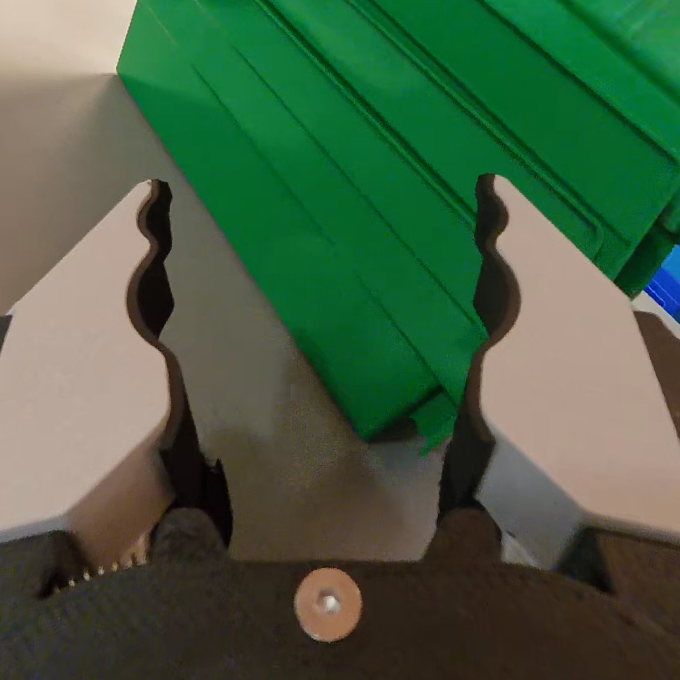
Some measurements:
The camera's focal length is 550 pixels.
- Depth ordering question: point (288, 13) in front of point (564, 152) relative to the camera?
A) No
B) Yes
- A)
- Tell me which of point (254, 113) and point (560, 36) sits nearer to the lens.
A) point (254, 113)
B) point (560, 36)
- B)
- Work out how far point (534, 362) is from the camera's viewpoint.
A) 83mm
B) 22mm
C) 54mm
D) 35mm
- A)
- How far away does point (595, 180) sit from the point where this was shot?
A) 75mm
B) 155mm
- B)
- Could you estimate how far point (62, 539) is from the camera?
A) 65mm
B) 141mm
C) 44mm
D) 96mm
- A)
